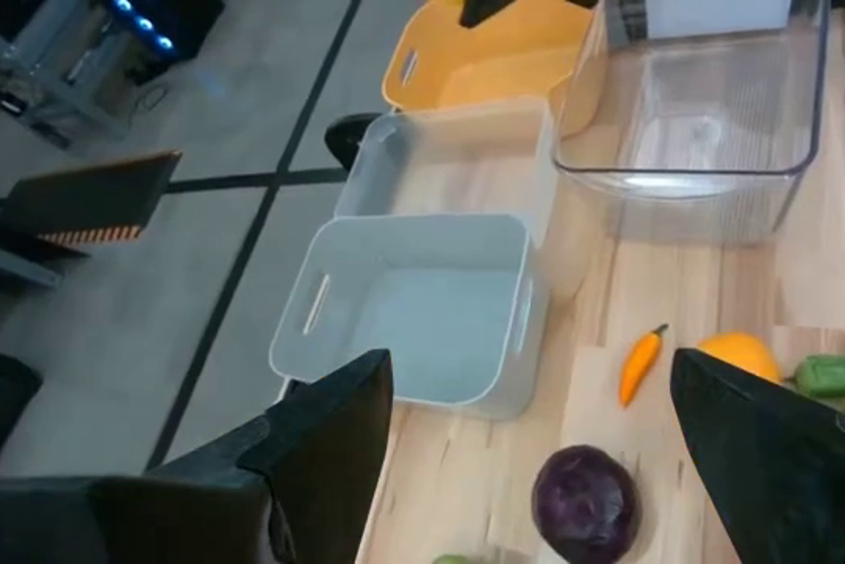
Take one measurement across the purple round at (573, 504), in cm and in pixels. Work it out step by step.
True span ~ 6.0 cm
Opposite edges: (532, 504), (637, 504)
Span in the image = 637 - 532 = 105 px
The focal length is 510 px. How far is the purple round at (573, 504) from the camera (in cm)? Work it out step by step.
Distance = focal length * true span / span in the image = 510 * 6.0 / 105 = 29.1 cm
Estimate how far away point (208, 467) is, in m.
0.060
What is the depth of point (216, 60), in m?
2.831
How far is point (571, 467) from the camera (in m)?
0.298
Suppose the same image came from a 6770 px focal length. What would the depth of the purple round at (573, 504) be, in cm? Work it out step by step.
Distance = focal length * true span / span in the image = 6770 * 6.0 / 105 = 386.9 cm
